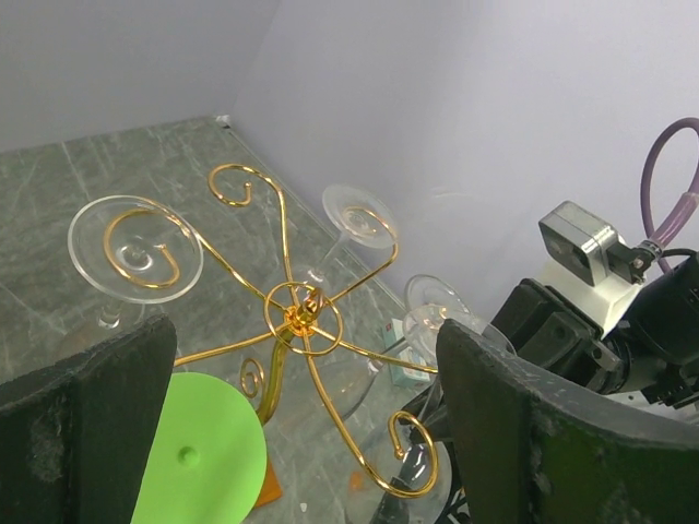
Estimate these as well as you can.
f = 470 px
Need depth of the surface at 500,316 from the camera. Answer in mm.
327 mm
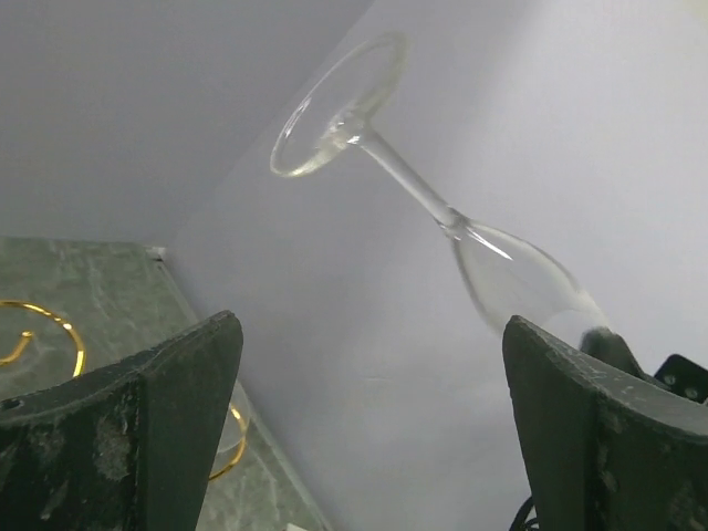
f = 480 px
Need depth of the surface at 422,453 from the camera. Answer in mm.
727 mm
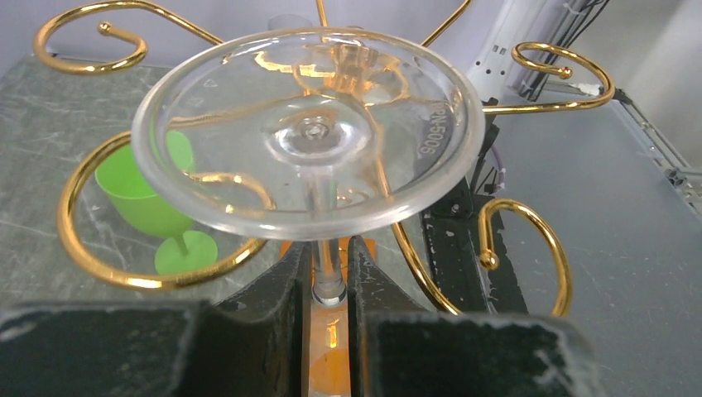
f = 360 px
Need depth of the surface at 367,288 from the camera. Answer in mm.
91 mm
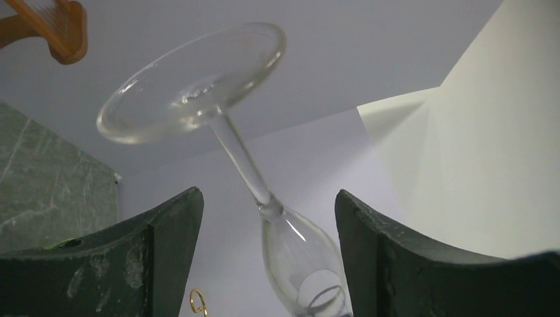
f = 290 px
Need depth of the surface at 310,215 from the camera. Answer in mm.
903 mm
